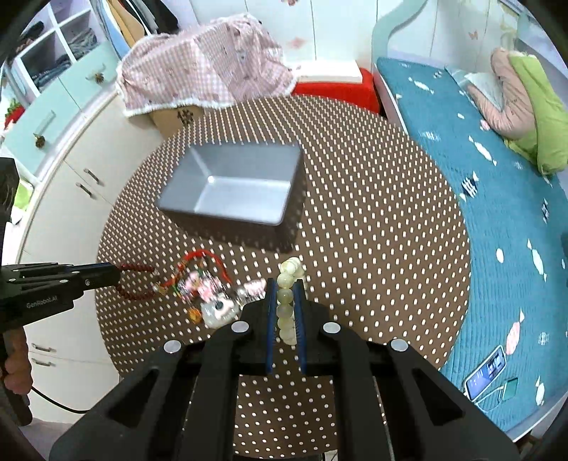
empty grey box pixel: (234,187)
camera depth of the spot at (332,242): 22.9 centimeters.
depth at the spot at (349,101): 106.0 centimeters.
